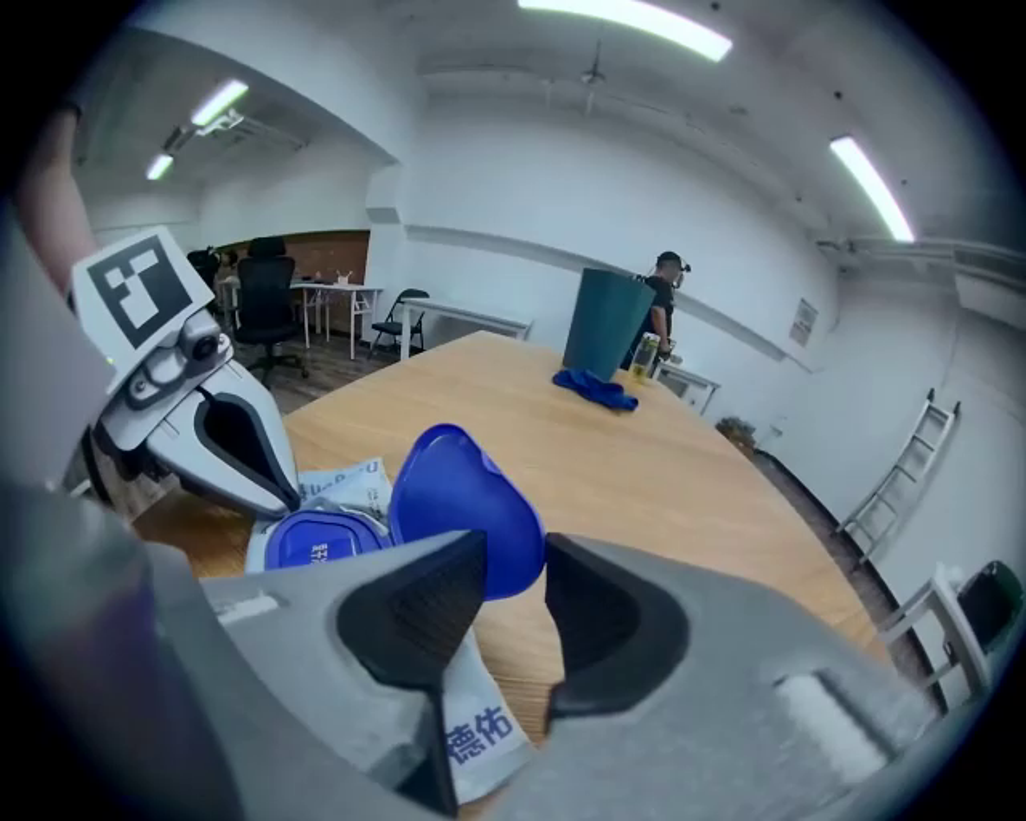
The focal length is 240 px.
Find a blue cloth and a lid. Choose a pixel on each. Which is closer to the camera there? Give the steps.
Blue cloth: pixel (611, 395), depth ~ 47.7 cm
Lid: pixel (446, 488), depth ~ 12.8 cm
Depths: 12.8 < 47.7
Closer: lid
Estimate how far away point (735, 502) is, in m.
0.272
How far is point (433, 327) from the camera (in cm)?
257.8
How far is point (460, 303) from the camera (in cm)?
204.7
